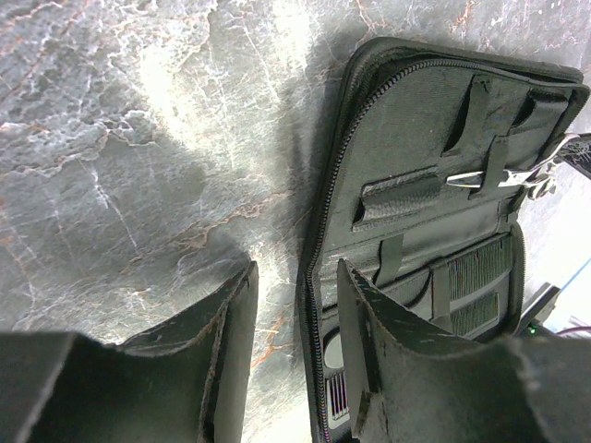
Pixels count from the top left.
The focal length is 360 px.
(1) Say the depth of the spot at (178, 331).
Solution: around 7.8 cm
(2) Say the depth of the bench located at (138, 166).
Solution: around 10.6 cm
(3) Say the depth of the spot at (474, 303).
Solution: around 26.8 cm
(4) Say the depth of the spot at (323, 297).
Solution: around 17.5 cm
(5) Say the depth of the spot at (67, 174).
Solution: around 9.6 cm
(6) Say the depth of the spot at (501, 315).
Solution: around 29.7 cm
